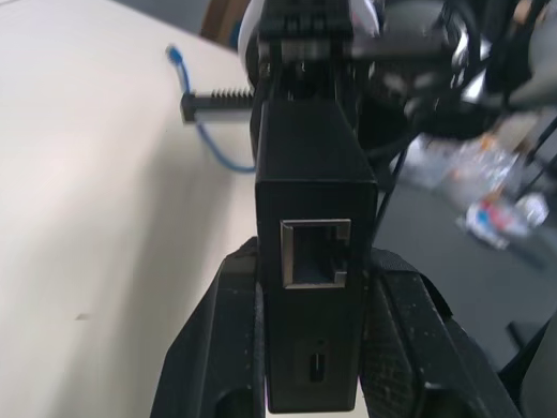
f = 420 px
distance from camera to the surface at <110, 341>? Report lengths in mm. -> 199 millimetres.
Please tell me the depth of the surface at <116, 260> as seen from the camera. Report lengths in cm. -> 23.7 centimetres.
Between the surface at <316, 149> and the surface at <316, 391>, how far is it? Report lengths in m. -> 0.050 metres.
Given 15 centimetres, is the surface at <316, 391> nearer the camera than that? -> Yes.
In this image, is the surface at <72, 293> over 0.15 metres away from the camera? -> Yes.
